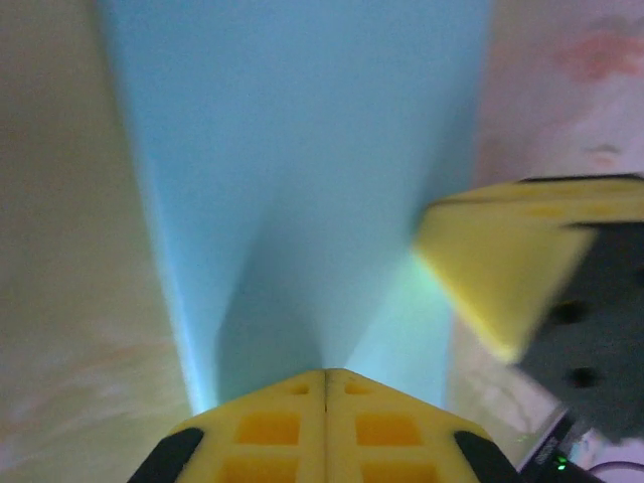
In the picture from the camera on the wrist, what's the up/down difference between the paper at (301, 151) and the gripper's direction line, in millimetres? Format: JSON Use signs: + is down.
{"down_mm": -50}
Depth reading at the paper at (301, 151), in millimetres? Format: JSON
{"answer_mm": 78}
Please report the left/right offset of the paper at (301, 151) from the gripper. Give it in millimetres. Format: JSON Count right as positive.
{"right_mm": -5}
